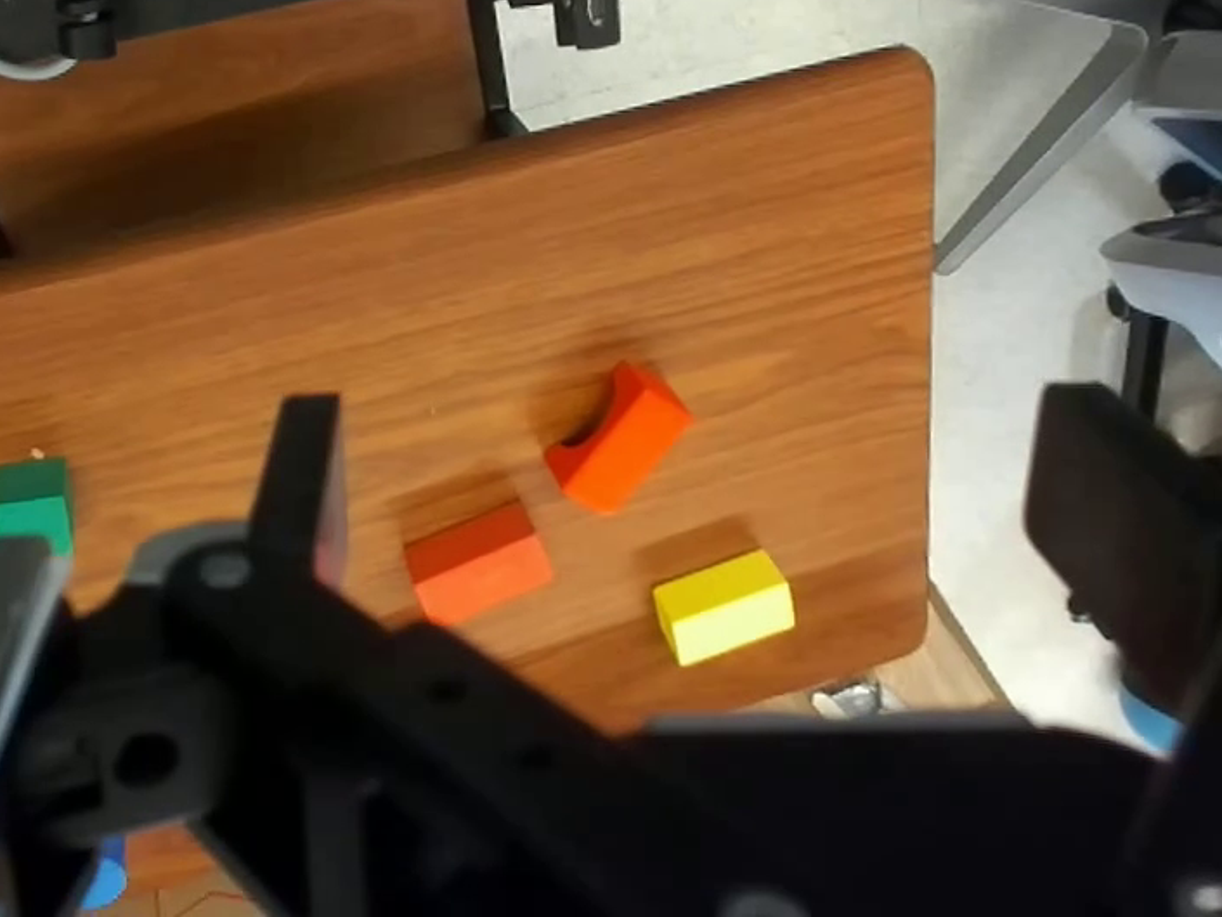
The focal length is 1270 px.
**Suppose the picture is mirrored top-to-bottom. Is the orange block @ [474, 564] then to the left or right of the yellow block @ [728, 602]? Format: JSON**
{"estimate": "left"}

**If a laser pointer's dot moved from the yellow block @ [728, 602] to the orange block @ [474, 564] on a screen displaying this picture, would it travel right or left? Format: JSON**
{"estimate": "left"}

